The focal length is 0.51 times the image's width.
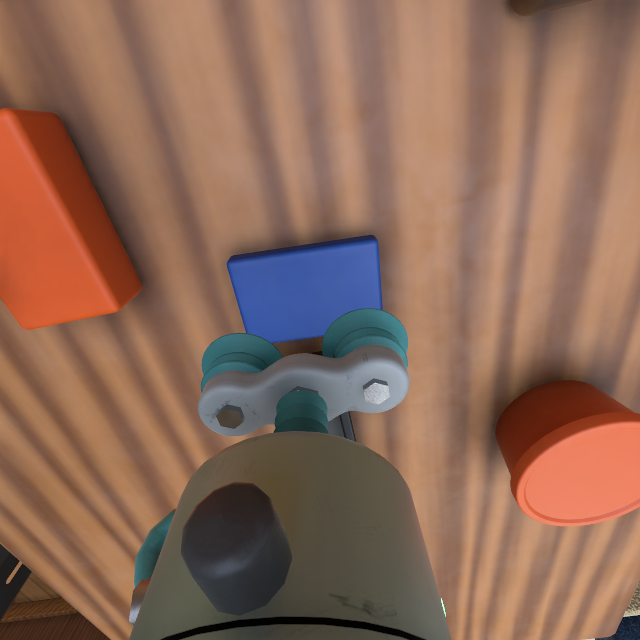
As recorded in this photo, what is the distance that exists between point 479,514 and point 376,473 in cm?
35.7

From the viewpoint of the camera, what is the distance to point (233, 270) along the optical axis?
201mm

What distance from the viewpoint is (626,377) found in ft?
0.86

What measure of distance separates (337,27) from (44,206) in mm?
162

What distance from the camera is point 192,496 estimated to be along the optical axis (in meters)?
0.06

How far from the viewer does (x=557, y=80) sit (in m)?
0.17

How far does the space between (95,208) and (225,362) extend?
0.14 metres

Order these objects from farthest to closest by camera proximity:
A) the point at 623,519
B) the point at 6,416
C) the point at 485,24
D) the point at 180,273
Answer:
the point at 623,519 → the point at 6,416 → the point at 180,273 → the point at 485,24

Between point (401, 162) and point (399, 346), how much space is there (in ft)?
0.40

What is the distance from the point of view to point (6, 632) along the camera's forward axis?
1.91 meters

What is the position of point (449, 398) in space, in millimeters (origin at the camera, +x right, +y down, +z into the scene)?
(102, 62, 269)

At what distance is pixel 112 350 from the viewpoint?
24.2 centimetres

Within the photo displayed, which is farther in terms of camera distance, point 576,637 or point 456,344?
point 576,637

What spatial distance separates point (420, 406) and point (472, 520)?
6.71 inches

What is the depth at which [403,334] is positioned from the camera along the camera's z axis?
0.13 meters

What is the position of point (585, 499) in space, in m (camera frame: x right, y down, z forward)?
(0.192, 0.130, 0.248)

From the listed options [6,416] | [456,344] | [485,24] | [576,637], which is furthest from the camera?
[576,637]

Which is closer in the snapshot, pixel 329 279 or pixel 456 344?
pixel 329 279

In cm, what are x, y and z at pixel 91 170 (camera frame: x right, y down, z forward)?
(-12.5, -8.2, 18.7)

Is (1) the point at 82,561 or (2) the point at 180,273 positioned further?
(1) the point at 82,561

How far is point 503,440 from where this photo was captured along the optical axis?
267 millimetres

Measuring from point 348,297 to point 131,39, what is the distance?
166 millimetres

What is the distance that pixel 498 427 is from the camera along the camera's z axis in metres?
0.28
